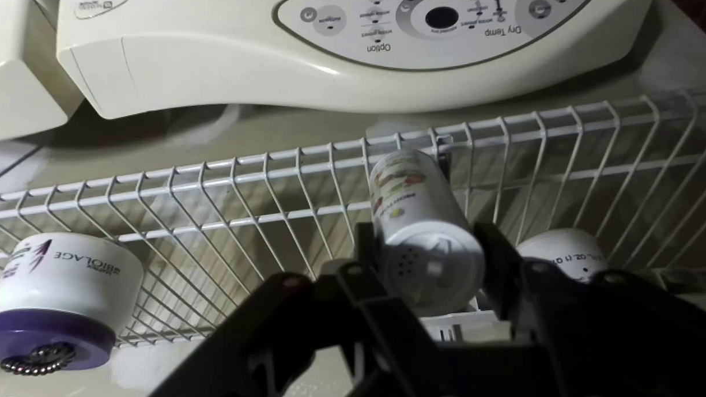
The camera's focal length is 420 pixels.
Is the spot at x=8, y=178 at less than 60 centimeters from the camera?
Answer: No.
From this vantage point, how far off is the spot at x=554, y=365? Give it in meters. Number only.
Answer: 0.081
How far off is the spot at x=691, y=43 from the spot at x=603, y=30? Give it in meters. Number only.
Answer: 0.527
